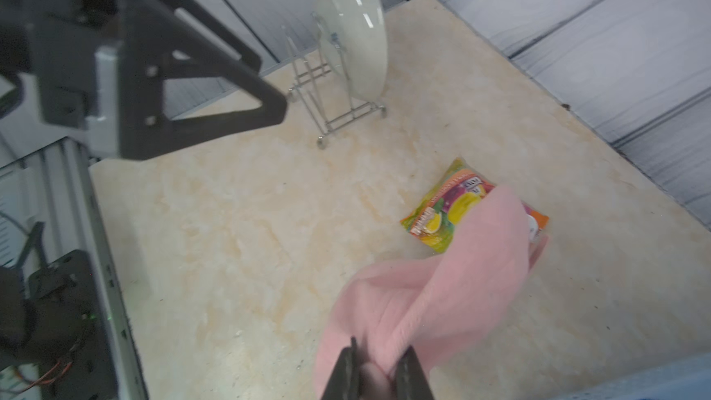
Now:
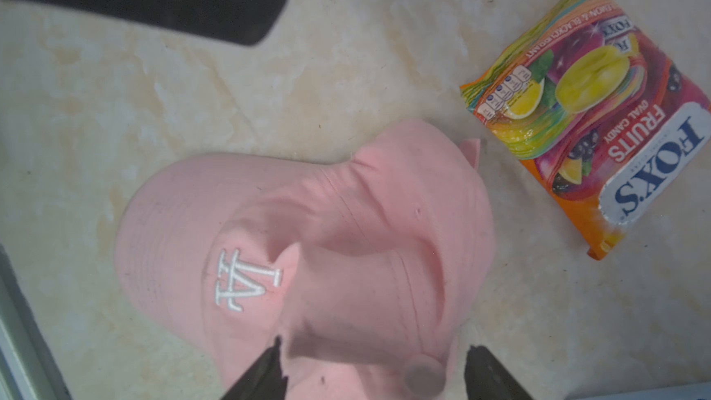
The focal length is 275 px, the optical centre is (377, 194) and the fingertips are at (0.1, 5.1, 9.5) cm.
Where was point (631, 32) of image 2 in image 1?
[480, 184]
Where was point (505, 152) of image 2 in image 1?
[431, 251]
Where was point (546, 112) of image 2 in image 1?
[445, 227]
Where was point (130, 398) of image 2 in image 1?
out of view
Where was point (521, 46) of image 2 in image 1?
[429, 196]
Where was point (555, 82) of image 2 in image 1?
[446, 212]
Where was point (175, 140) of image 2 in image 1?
[247, 269]
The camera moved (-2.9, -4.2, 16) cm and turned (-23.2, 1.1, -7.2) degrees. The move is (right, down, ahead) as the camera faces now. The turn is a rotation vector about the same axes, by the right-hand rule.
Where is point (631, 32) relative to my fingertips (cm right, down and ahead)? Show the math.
In image 1: (480, 184)
Lens distortion: small
With the camera's turn undone = (480, 184) rotated by (23.2, -1.1, 7.2) degrees = (491, 80)
Shift in x = 491 − 631 = -140 px
Pixels from centre = 491 − 377 = 114 px
Depth = (focal length × move right − pixels from centre × move ahead) ÷ shift = (275 × (-2.9) − 114 × 16) ÷ (-140) = (-797.5 − 1824) ÷ (-140) = -2621.5 ÷ (-140) = 18.7 cm
Right of the camera ≈ 17.3 cm
Down from the camera ≈ -10.3 cm
From the fingertips = (right, down, depth) − fingertips = (17.3, -10.3, 18.7) − (0.1, 5.1, 9.5) = (17.2, -15.4, 9.2) cm
If I closed now, would that point be between the fingertips? no
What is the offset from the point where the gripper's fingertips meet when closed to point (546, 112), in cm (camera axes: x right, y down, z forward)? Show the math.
In image 1: (445, 227)
Lens distortion: small
With the camera's turn undone = (445, 227) rotated by (23.2, -1.1, 7.2) degrees = (444, 122)
Shift in x = 444 − 546 = -102 px
Pixels from centre = 444 − 377 = 67 px
Depth = (focal length × move right − pixels from centre × move ahead) ÷ shift = (275 × (-2.9) − 67 × 16) ÷ (-102) = (-797.5 − 1072) ÷ (-102) = -1869.5 ÷ (-102) = 18.3 cm
Right of the camera ≈ 11.2 cm
Down from the camera ≈ -5.1 cm
From the fingertips = (right, down, depth) − fingertips = (11.2, -5.1, 18.3) − (0.1, 5.1, 9.5) = (11.1, -10.2, 8.8) cm
If I closed now, would that point be between the fingertips? no
